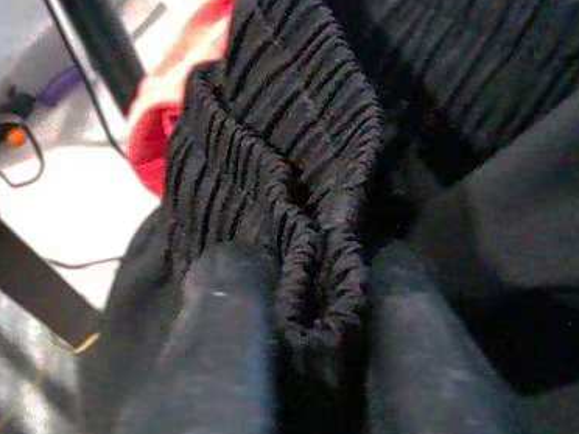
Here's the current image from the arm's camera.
When the surface at (x=393, y=343) and the surface at (x=273, y=114) are compared by camera distance, the farther is the surface at (x=273, y=114).
The scene depth at the surface at (x=254, y=56) is 0.104 m.
Measured point to point, the surface at (x=393, y=343) and the surface at (x=273, y=114) are 0.049 m apart.
In camera coordinates, the surface at (x=378, y=369) has a depth of 0.061 m.
